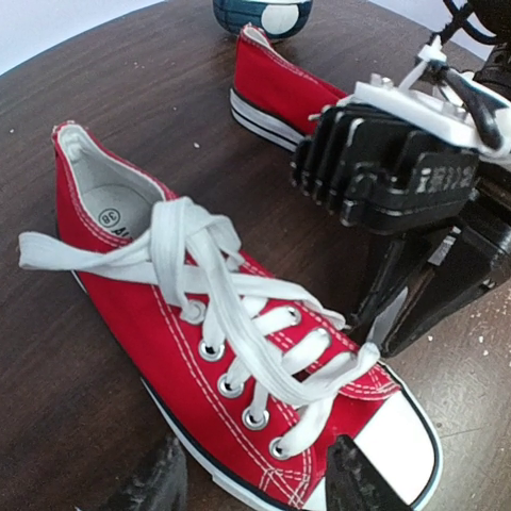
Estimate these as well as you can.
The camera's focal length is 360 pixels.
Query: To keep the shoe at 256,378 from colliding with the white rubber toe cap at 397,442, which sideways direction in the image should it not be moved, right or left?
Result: Right.
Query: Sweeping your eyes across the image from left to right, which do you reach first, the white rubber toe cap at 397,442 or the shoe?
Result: The shoe.
